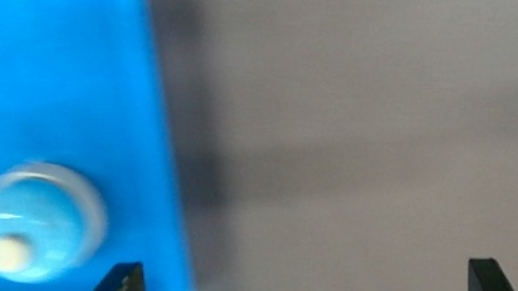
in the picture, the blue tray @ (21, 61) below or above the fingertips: Above.
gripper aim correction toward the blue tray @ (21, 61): 16 centimetres to the left; 5 centimetres up.
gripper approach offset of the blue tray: 14 centimetres.
